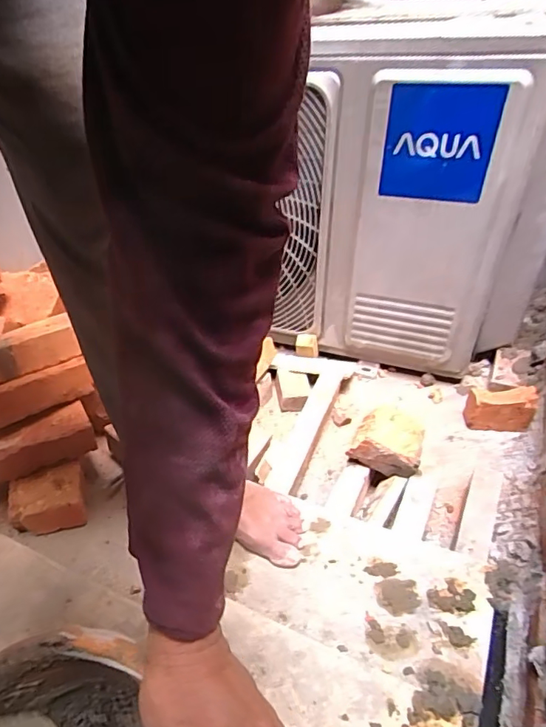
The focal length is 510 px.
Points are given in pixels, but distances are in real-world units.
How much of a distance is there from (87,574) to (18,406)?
25.2 cm

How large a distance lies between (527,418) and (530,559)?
302mm

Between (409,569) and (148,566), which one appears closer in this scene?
(148,566)

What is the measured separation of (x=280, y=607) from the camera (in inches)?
22.52

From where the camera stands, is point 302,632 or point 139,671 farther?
point 302,632

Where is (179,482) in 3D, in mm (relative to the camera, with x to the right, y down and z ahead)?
(-51, 65, 262)

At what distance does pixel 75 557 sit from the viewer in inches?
24.43

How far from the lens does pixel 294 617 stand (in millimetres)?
564

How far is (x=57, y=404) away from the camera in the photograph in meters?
0.71

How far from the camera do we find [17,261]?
2.973 ft

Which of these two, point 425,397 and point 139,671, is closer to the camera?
point 139,671

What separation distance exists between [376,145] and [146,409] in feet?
2.28

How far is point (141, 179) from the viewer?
232 mm

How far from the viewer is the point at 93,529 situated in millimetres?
667

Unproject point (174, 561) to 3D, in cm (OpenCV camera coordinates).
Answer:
(-5.4, 10.9, 26.2)

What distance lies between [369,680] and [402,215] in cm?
67.7

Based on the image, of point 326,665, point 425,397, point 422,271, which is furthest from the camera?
point 425,397

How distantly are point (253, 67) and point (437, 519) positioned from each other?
0.71 m

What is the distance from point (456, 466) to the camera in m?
0.87

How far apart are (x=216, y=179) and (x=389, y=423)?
0.63 meters

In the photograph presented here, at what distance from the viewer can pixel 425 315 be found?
3.141ft

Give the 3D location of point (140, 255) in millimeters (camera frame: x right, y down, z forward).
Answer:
(-63, -47, 244)

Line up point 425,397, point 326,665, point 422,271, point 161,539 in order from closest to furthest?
point 161,539 < point 326,665 < point 422,271 < point 425,397
